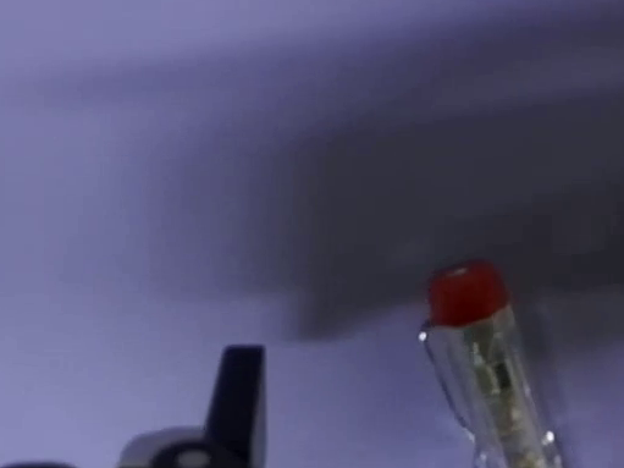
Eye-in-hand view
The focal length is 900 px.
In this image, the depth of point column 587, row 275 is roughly 18.5 cm.
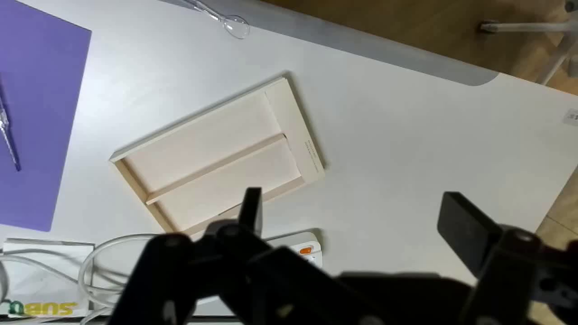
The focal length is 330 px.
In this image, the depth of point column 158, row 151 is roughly 51.8 cm.
